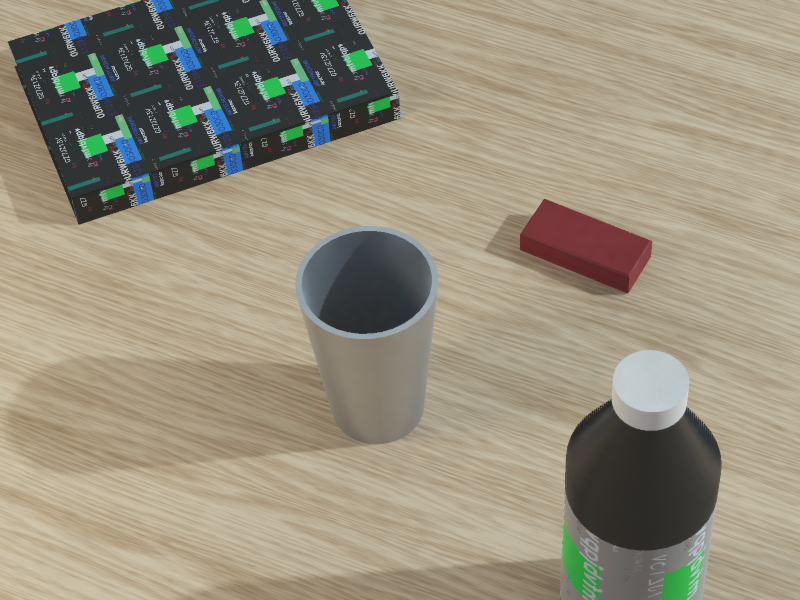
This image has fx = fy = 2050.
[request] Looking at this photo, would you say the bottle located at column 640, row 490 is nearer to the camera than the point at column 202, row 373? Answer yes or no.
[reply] Yes.
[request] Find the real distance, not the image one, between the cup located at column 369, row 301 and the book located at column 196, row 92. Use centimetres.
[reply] 20.4
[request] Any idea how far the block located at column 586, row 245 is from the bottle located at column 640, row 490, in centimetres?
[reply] 26.9
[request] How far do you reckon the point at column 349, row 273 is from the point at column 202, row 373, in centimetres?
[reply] 11.1
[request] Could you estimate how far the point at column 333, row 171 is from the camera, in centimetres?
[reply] 113.5
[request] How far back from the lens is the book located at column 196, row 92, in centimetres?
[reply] 114.7
